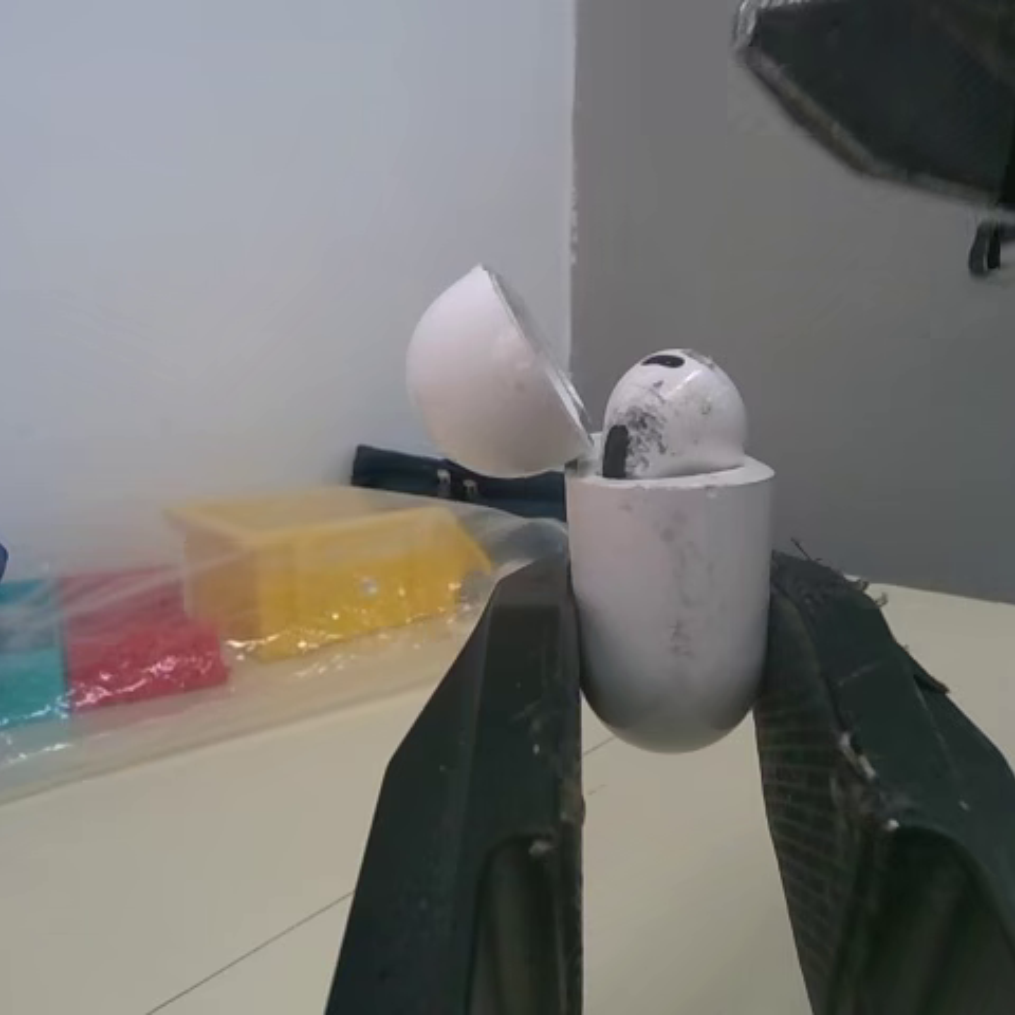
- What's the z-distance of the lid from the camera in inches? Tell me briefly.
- About 3 inches from the camera.
